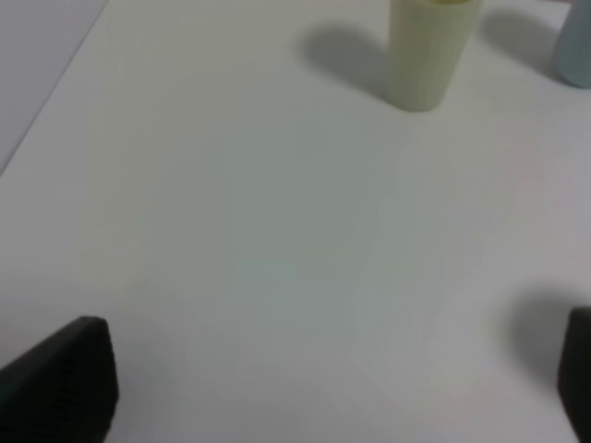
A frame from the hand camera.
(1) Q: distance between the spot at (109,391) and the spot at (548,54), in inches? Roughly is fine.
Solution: 24
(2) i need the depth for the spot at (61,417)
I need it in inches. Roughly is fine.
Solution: 4
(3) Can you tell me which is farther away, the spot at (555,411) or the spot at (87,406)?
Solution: spot at (555,411)
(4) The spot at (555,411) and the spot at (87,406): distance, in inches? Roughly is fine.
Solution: 13
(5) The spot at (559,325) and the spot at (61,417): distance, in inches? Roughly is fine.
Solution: 15
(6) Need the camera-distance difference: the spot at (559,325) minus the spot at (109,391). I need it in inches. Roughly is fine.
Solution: 11
